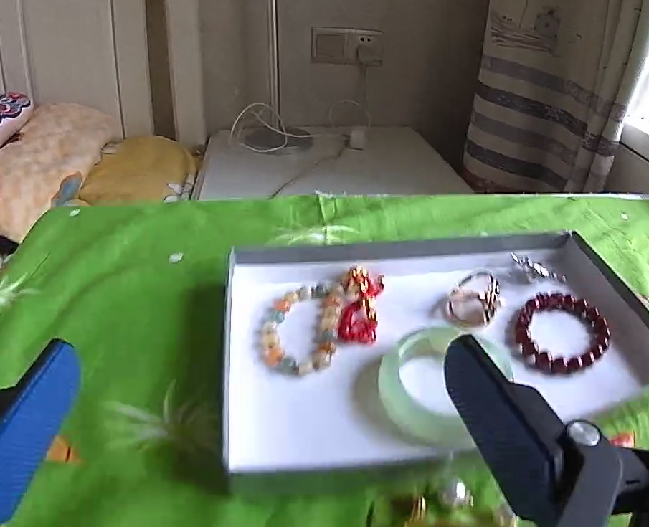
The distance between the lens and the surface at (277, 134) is 38.4 in.
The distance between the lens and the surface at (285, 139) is 37.3 in.
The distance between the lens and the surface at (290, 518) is 7.0 in.
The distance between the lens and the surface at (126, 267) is 12.6 in.
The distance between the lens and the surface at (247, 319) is 10.8 in.
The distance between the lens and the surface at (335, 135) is 39.4 in.
